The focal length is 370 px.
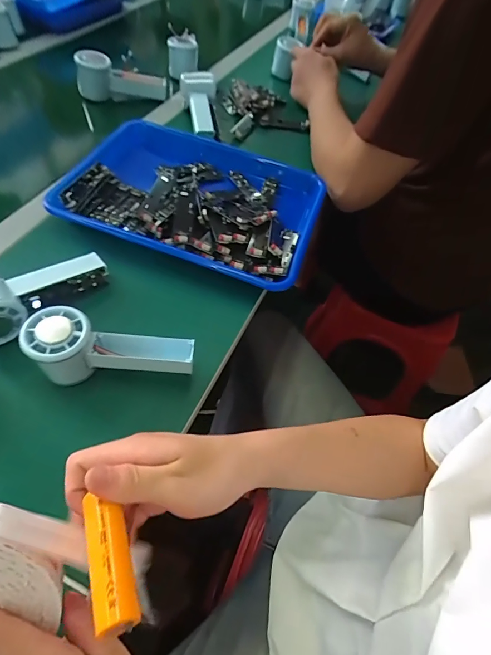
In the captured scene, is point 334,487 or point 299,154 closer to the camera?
point 334,487

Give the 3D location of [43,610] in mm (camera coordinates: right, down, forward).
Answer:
(-114, 160, 207)

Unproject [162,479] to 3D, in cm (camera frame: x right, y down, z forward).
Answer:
(-5.1, 9.5, 22.7)

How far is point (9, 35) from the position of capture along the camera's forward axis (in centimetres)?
71.1

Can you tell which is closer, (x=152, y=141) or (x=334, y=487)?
(x=334, y=487)

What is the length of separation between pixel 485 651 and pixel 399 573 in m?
0.123

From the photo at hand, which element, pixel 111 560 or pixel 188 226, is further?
pixel 188 226

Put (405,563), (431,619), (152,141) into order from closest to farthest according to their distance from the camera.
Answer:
(431,619), (405,563), (152,141)

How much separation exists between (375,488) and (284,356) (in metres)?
0.316

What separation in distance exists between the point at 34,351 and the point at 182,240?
0.207 meters

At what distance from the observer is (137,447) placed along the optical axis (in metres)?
0.241

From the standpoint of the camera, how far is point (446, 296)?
1090 mm

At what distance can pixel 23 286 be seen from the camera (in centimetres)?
38.7

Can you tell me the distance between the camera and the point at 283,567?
0.407 m

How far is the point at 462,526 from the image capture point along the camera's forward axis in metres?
0.301

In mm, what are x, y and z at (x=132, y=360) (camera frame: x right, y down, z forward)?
(-108, 32, 349)

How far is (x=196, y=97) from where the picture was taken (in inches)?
24.68

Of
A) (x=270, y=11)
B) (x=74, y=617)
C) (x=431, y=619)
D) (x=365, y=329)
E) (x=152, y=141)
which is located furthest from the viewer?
(x=270, y=11)

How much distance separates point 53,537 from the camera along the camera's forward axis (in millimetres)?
200

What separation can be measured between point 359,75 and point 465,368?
43.64 inches

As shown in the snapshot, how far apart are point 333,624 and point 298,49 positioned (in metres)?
0.898

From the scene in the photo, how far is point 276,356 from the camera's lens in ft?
2.147
